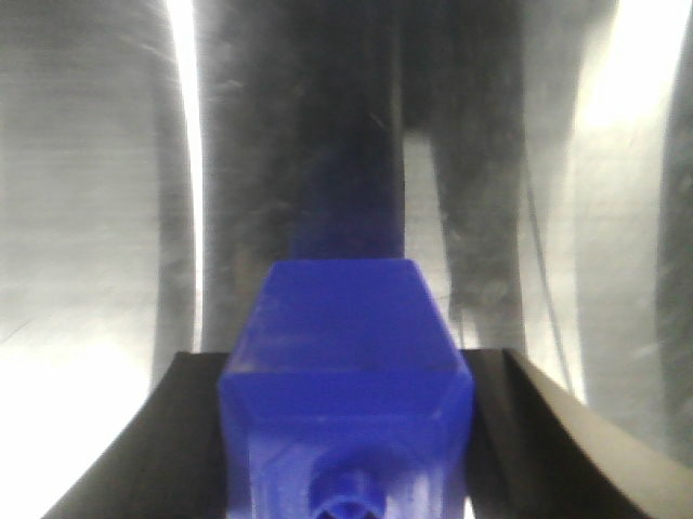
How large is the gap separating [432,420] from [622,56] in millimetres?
139

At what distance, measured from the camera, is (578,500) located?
6.8 cm

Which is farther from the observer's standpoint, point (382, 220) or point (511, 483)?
point (382, 220)

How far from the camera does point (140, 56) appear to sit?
0.166 metres

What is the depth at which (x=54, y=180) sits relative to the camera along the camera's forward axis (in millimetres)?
175

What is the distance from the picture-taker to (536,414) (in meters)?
0.084

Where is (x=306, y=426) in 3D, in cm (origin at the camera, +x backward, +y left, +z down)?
(-7.7, 0.6, 2.7)

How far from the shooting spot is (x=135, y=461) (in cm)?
7.6

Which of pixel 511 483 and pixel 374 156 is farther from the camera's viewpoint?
pixel 374 156

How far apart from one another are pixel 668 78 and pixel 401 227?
3.69 inches

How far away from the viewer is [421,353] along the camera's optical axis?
87mm

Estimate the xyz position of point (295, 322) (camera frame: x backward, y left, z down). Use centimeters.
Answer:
(-10.0, 1.0, 1.5)

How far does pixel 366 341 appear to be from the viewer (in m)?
0.092

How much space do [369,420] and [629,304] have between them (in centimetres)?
13.9

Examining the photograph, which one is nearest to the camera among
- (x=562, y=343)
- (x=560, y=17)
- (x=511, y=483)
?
(x=511, y=483)

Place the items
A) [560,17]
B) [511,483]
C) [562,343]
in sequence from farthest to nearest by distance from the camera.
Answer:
[562,343]
[560,17]
[511,483]

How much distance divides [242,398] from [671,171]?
0.158 meters

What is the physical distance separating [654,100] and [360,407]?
14.6 centimetres

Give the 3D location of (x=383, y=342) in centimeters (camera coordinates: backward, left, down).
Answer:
(-9.1, -0.6, 1.7)

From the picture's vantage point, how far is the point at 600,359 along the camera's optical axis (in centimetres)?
18.6

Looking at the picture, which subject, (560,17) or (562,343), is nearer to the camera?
(560,17)

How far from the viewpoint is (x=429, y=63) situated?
165 millimetres
